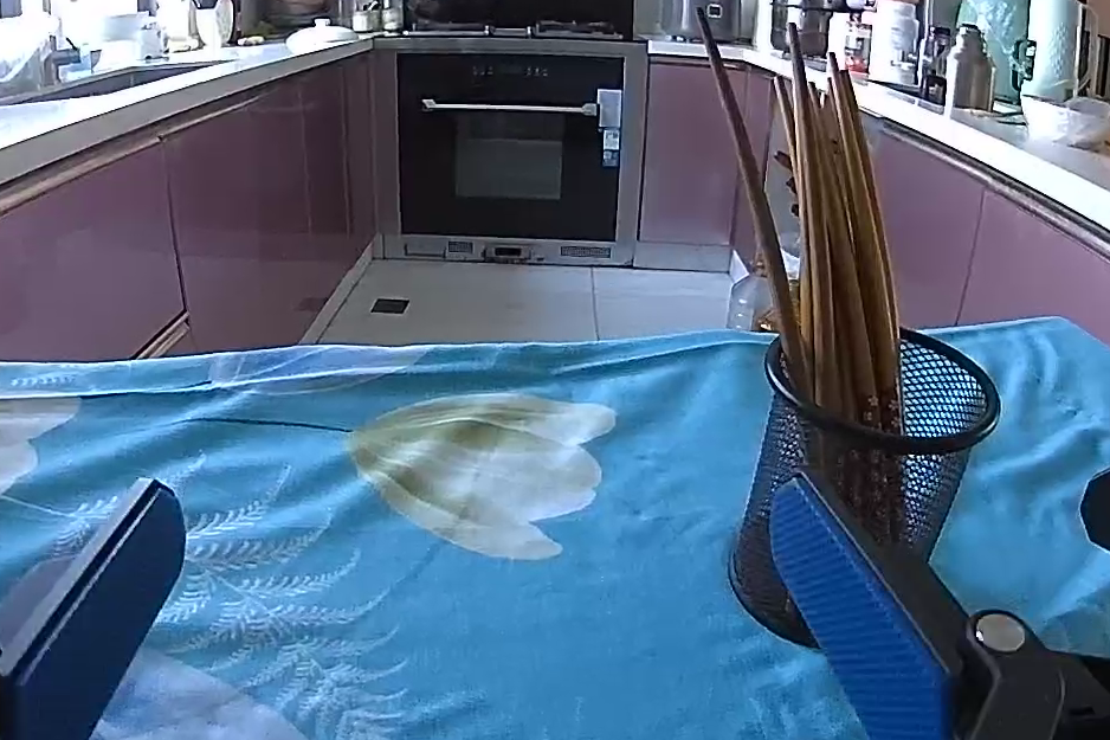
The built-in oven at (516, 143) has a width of 0.88 metres.
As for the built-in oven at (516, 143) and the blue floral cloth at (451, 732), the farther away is the built-in oven.
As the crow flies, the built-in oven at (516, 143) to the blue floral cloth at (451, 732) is 2.32 metres.
